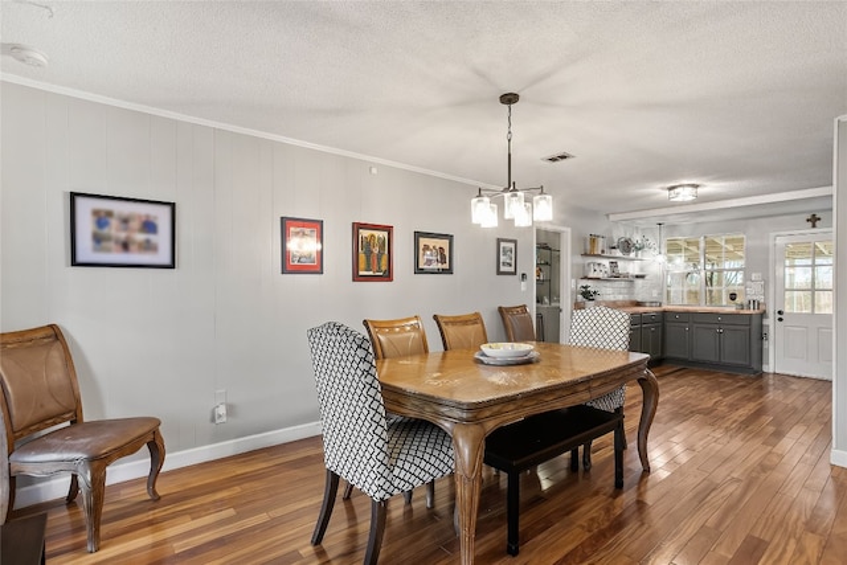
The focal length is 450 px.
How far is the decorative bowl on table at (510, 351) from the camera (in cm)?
254.3
